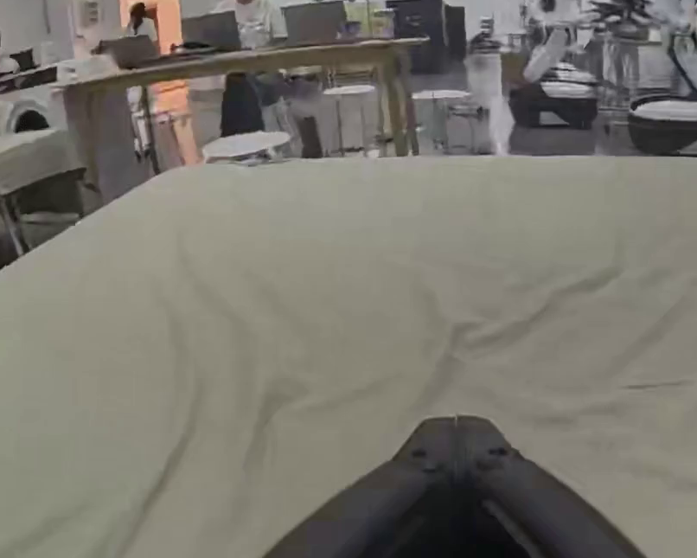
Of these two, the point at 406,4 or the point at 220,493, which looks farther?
the point at 406,4

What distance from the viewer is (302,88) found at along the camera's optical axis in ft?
9.697

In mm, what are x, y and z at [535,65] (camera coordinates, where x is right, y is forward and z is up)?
(1424, 3380, 1663)

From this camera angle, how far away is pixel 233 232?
80.3 centimetres

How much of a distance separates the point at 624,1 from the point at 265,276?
2.811 metres

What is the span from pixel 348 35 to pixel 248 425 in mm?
1962

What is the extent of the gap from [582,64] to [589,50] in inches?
5.56

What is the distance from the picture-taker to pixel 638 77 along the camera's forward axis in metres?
3.101

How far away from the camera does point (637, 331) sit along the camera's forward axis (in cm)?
43.4

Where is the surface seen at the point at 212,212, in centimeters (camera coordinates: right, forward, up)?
(-25.8, 90.7, 11.9)

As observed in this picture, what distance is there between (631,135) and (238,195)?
9.060 feet

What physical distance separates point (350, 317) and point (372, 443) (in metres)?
0.184

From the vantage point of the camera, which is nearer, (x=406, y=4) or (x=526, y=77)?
(x=526, y=77)

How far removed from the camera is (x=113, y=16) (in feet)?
21.248

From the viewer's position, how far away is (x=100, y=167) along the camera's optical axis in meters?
2.376

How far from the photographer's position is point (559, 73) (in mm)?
3593

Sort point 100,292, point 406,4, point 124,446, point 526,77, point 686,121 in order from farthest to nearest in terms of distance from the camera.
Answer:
point 406,4 > point 526,77 > point 686,121 > point 100,292 > point 124,446

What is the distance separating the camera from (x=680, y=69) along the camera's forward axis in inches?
94.33

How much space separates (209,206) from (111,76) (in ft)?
4.950

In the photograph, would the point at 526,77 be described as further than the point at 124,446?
Yes

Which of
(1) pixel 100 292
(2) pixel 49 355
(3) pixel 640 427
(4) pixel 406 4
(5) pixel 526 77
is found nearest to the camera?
(3) pixel 640 427

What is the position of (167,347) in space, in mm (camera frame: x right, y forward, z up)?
(-196, 516, -76)

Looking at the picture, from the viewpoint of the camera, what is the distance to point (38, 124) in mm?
2201
